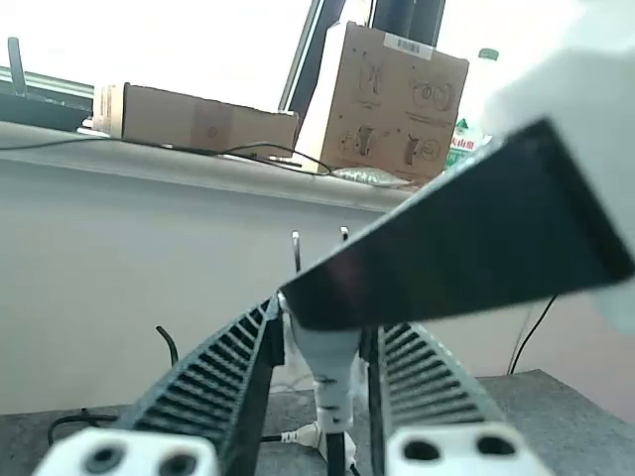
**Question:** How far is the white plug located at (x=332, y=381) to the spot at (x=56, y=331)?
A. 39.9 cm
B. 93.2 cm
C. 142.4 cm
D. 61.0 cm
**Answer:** A

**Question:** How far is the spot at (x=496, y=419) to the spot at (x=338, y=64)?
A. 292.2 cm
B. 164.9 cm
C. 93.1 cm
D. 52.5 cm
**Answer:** D

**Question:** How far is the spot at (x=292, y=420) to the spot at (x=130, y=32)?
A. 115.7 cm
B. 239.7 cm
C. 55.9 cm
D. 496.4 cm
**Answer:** C

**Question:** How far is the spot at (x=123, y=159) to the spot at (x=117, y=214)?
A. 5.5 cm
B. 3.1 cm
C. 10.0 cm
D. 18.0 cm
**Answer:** A

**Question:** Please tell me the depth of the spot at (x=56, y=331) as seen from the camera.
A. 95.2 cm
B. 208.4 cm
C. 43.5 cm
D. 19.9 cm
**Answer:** C

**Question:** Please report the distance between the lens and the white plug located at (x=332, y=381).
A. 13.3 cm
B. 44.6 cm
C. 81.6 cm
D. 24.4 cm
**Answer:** A

